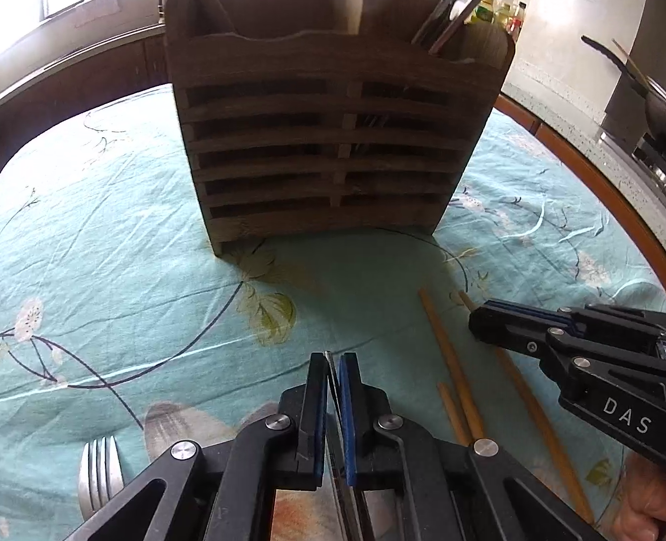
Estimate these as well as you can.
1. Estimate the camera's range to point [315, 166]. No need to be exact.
14cm.
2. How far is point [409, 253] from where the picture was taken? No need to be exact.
Somewhere near 19cm.
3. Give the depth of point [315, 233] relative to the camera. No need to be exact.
It's 19cm away.
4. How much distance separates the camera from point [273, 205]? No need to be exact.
It's 16cm away.
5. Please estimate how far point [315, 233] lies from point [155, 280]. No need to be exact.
I get 10cm.
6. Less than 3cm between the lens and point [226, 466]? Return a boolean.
false
